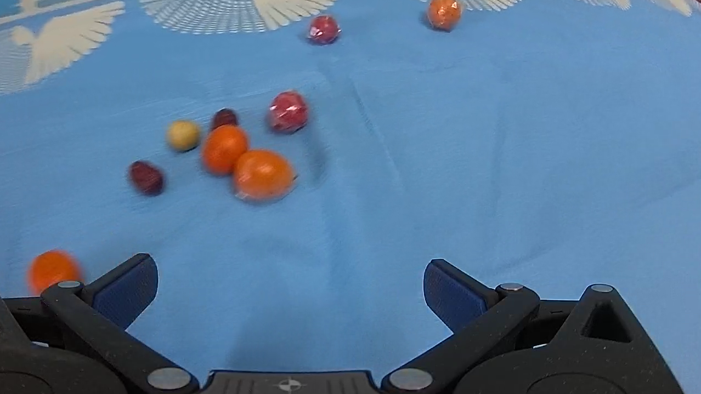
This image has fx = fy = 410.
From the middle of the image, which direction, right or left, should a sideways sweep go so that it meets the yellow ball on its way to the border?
left
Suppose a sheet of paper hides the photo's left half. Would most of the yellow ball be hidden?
yes
